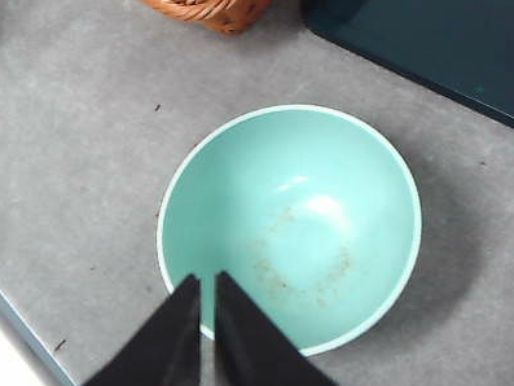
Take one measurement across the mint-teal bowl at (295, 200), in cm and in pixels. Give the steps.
True size ≈ 11.1 cm
Edge pixels: (162, 202), (417, 250)
Apparent size = √((417 - 162)² + (250 - 202)²) = 259 px
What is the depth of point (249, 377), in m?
0.081
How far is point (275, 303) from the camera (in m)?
0.302
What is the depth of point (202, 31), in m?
0.402
